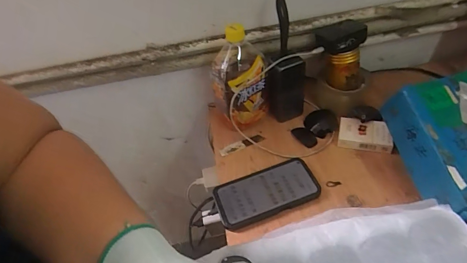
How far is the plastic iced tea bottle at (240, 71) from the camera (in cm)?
59.5
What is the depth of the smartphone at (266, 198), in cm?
53.1
